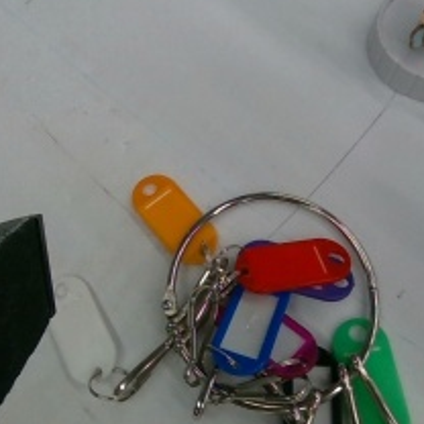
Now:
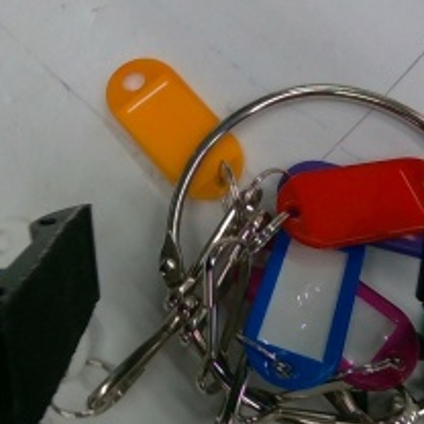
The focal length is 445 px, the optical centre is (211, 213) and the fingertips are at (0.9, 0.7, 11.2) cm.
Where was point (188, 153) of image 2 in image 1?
[182, 235]
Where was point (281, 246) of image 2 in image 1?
[238, 293]
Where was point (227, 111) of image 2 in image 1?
[208, 208]
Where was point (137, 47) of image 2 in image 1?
[152, 167]
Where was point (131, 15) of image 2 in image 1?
[149, 147]
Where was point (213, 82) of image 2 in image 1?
[199, 190]
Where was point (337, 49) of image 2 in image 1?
[278, 170]
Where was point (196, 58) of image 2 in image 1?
[189, 174]
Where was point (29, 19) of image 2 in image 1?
[84, 148]
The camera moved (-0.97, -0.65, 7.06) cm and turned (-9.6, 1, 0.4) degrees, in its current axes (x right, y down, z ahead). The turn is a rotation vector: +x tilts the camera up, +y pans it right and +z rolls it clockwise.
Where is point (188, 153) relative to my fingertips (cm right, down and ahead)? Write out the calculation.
Same point in image 1: (182, 235)
Lens distortion: small
Corrected for the turn = (182, 235) rotated by (9.6, -1, -0.4) degrees = (174, 160)
Parallax in x = 174 − 188 = -14 px
Pixels from centre = 174 − 211 = -37 px
Depth = (focal length × move right − pixels from centre × move ahead) ÷ parallax = (445 × (-0.97) − (-37) × 7.06) ÷ (-14) = (-431.65 − (-261.22)) ÷ (-14) = -170.43 ÷ (-14) = 12.2 cm
Right of the camera = (x − centre x) × depth ÷ focal length = (188 − 211) × 12.2 ÷ 445 = -0.6 cm
Down from the camera = (y − centre y) × depth ÷ focal length = (153 − 213) × 12.2 ÷ 445 = -1.6 cm
Offset = (right, down, depth) − fingertips = (-0.6, -1.6, 12.2) − (0.9, 0.7, 11.2) = (-1.5, -2.3, 1.0) cm
Between the fingers? no
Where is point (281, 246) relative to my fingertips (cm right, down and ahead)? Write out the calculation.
Same point in image 1: (238, 293)
Lens distortion: small
Corrected for the turn = (238, 293) rotated by (9.6, -1, -0.4) degrees = (230, 217)
Parallax in x = 230 − 281 = -51 px
Pixels from centre = 230 − 211 = 19 px
Depth = (focal length × move right − pixels from centre × move ahead) ÷ parallax = (445 × (-0.97) − 19 × 7.06) ÷ (-51) = (-431.65 − 134.14) ÷ (-51) = -565.79 ÷ (-51) = 11.1 cm
Right of the camera = (x − centre x) × depth ÷ focal length = (281 − 211) × 11.1 ÷ 445 = 1.7 cm
Down from the camera = (y − centre y) × depth ÷ focal length = (246 − 213) × 11.1 ÷ 445 = 0.8 cm
Offset = (right, down, depth) − fingertips = (1.7, 0.8, 11.1) − (0.9, 0.7, 11.2) = (0.8, 0.1, -0.1) cm
Between the fingers? yes
